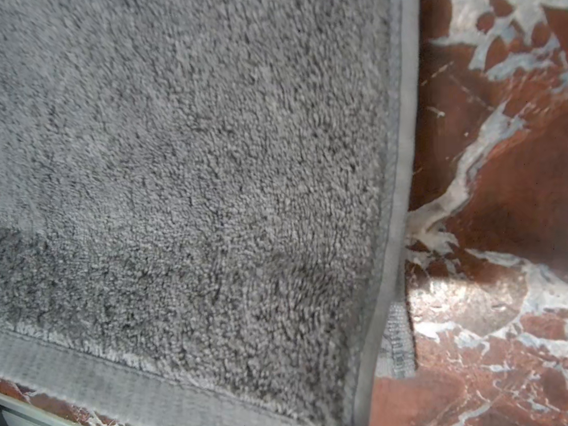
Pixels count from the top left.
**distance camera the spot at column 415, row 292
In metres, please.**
0.130m

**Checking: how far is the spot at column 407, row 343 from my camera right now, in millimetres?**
136mm

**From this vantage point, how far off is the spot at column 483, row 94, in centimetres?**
10.2cm

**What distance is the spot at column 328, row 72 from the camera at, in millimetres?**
115mm

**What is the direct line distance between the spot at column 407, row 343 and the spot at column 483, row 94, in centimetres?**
9.3cm

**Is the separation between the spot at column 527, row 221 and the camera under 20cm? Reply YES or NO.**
YES

